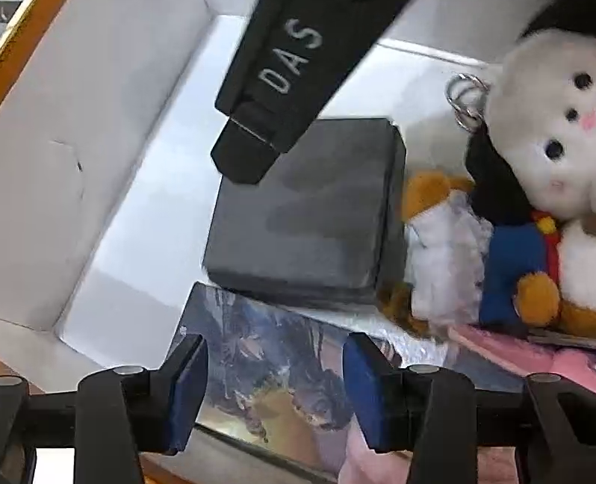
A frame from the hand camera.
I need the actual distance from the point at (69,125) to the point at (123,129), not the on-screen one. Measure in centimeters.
3.3 cm.
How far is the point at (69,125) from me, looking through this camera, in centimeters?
22.4 cm.
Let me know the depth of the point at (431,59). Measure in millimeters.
239 mm.
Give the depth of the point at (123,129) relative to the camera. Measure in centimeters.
25.2 cm.
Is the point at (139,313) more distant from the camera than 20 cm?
Yep.
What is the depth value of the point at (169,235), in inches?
9.6 in.
